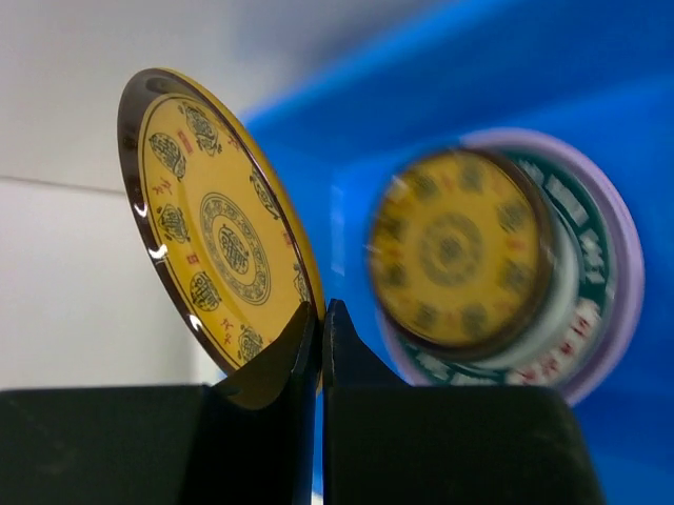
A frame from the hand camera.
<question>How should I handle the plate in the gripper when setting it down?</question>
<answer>Keep a steady grip on its rim and lower it gently, since it could chip or break if dropped.</answer>
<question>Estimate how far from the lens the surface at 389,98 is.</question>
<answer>30.6 centimetres</answer>
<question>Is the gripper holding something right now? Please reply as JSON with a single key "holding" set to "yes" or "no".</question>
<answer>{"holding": "yes"}</answer>
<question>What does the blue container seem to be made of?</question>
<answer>The blue container looks like it is made of plastic.</answer>
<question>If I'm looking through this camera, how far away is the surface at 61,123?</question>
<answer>43.9 centimetres</answer>
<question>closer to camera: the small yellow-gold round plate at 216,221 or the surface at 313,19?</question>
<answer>The small yellow-gold round plate at 216,221</answer>
